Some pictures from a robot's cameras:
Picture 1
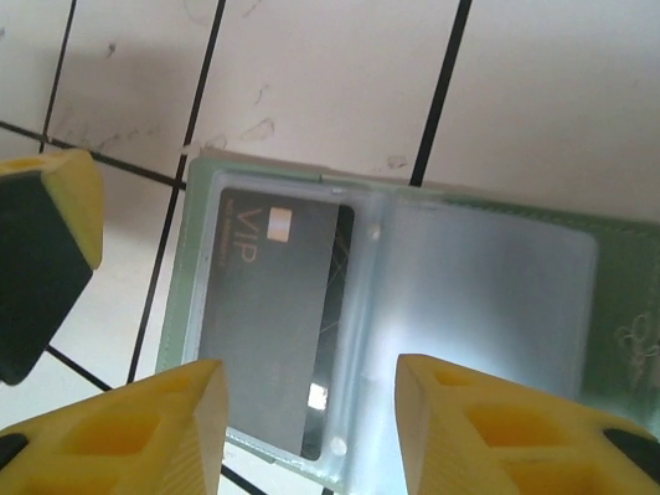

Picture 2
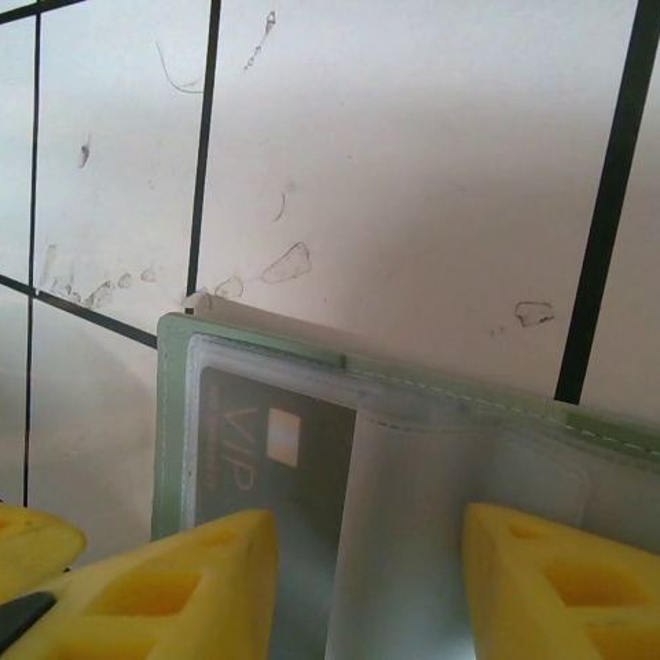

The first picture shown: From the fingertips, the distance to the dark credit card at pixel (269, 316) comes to 8.7 centimetres.
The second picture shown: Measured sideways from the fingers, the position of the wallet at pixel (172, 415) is 5.0 centimetres left.
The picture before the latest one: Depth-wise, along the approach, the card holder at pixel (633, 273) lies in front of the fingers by 3.8 centimetres.
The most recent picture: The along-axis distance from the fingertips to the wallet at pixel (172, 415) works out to 4.8 centimetres.
